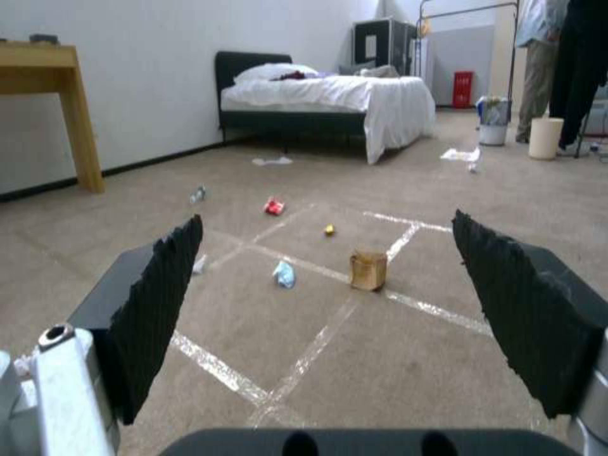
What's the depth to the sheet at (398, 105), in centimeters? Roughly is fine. 288 centimeters
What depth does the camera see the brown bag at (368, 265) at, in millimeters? 1119 millimeters
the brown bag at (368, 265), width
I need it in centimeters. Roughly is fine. 13 centimeters
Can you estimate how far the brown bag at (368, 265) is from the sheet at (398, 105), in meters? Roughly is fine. 2.11 meters
